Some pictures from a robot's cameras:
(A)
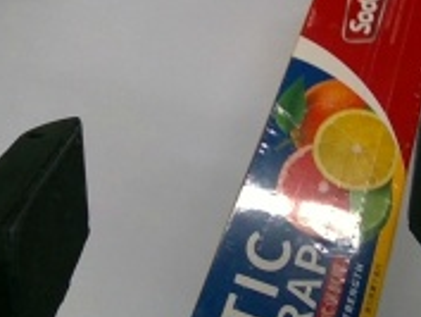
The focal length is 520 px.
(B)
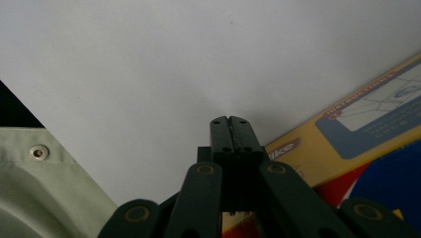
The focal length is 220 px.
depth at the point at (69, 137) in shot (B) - 17 cm
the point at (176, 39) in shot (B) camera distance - 14 cm
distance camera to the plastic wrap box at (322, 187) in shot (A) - 17 cm
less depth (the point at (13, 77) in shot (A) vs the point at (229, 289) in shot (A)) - The point at (229, 289) in shot (A)
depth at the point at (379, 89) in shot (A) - 19 cm
